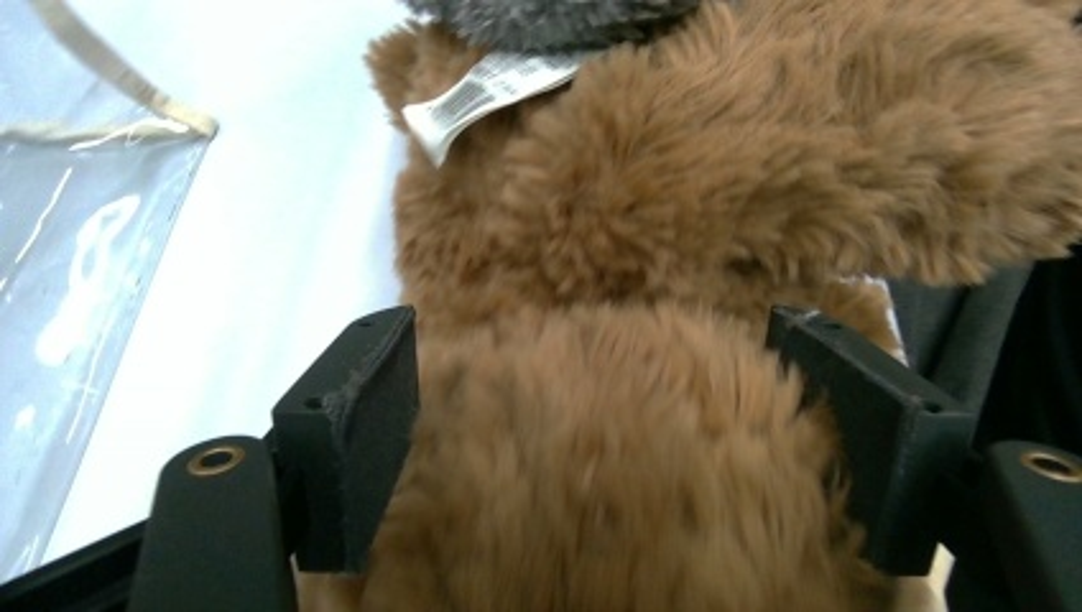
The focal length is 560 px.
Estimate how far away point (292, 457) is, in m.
0.07
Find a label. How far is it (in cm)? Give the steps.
Pixel: (509, 77)
Edge pixels: (419, 138), (547, 54)
Apparent span = √((547 - 419)² + (138 - 54)²) = 153 px
Actual span ≈ 4.2 cm
Distance = focal length · actual span / apparent span = 560 · 4.2 / 153 = 15.4 cm
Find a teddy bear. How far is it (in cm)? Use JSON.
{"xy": [797, 146], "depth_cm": 12.4}
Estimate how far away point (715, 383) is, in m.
0.10
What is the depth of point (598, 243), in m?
0.14
